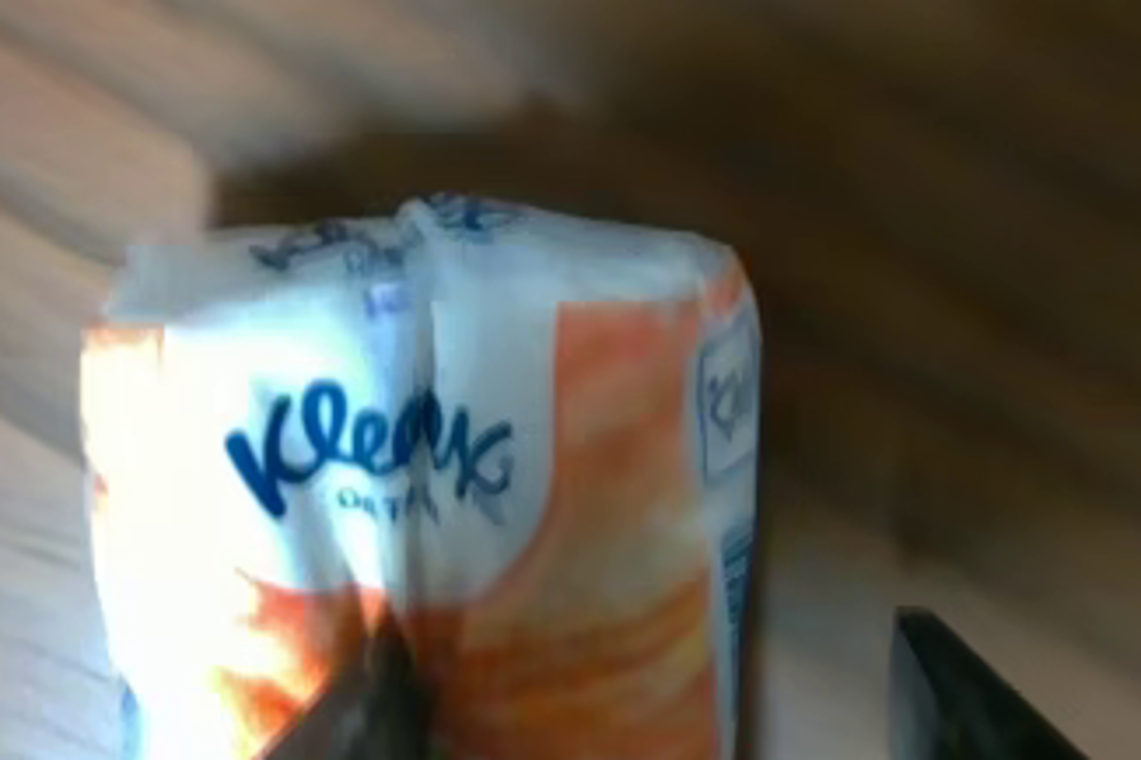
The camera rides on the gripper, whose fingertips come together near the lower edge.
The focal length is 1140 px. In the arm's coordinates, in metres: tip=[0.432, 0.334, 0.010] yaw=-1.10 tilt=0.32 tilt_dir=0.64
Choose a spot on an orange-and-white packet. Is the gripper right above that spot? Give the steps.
Orange-and-white packet: at (418, 404)
Where the gripper would land: (628, 726)
Offset right in the picture ≈ -0.014 m
Offset up in the picture ≈ 0.030 m
Picture right, in the arm's axes = (cos(yaw), sin(yaw)) = (cos(-1.10), sin(-1.10)) = (0.454, -0.891)
Picture up, in the arm's axes = (-sin(yaw), cos(yaw)) = (0.891, 0.454)
Move = offset right * picture right + offset up * picture up = -0.014 * (0.454, -0.891) + 0.030 * (0.891, 0.454) = (0.020, 0.026) m
Target = tip + move = (0.432, 0.334) + (0.020, 0.026) = (0.452, 0.360) m
Length of the move = sqrt(0.020^2 + 0.026^2) = 0.033 m
Lined up (within 0.02 m)? 0.033 >= 0.02, so no
